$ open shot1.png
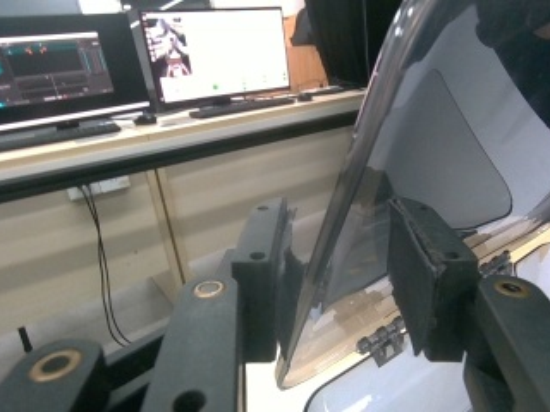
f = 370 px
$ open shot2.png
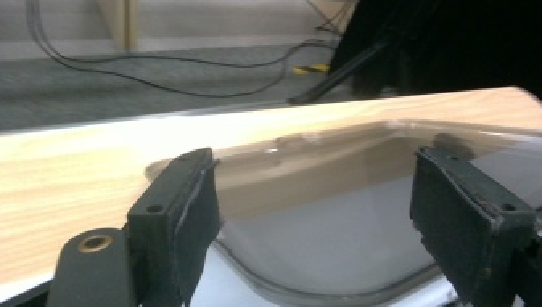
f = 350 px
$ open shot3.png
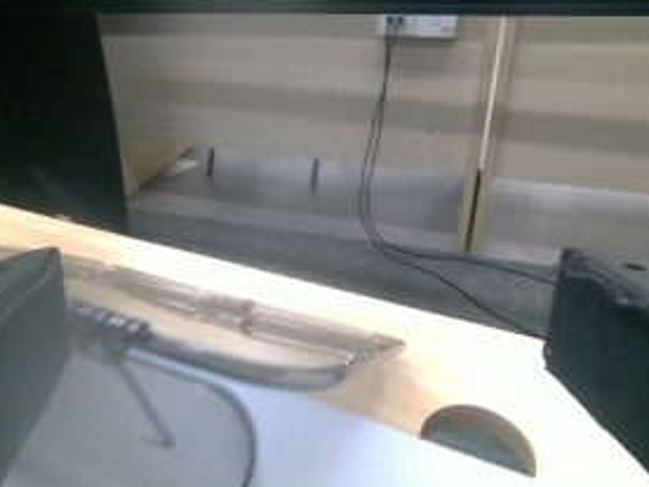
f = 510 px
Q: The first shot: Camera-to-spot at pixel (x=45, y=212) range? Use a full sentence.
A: The estimated depth of the spot at pixel (x=45, y=212) from the camera is 1.12 metres.
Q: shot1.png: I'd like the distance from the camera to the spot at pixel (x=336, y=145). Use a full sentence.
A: Along the camera's viewing axis, the spot at pixel (x=336, y=145) is 1.62 metres out.
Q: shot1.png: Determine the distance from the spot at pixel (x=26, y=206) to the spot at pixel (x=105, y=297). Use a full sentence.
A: As the crow flies, the spot at pixel (x=26, y=206) to the spot at pixel (x=105, y=297) is 0.37 metres.
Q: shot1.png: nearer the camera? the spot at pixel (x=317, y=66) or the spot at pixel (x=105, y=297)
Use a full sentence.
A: Between the spot at pixel (x=317, y=66) and the spot at pixel (x=105, y=297), the one more in the foreground is the spot at pixel (x=105, y=297).
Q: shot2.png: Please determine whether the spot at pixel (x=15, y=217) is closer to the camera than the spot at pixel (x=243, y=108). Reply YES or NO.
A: YES
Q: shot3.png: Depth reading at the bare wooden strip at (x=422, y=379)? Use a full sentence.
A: The scene depth at the bare wooden strip at (x=422, y=379) is 0.28 metres.
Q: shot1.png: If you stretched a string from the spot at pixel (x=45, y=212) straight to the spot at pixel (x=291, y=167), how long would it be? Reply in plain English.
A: Straight-line distance, the spot at pixel (x=45, y=212) to the spot at pixel (x=291, y=167): 0.86 metres.
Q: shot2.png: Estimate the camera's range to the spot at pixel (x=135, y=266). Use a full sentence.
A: The spot at pixel (x=135, y=266) appears at a camera distance of 0.06 metres.
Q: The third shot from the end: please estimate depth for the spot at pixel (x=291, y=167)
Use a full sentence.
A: Relative to the camera, the spot at pixel (x=291, y=167) sits at a depth of 1.54 metres.
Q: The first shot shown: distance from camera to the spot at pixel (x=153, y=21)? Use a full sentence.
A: The range from the camera to the spot at pixel (x=153, y=21) is 1.42 metres.
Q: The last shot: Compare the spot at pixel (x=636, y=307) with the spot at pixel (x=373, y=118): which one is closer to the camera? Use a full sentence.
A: Between the spot at pixel (x=636, y=307) and the spot at pixel (x=373, y=118), the one that comes first in depth is the spot at pixel (x=636, y=307).
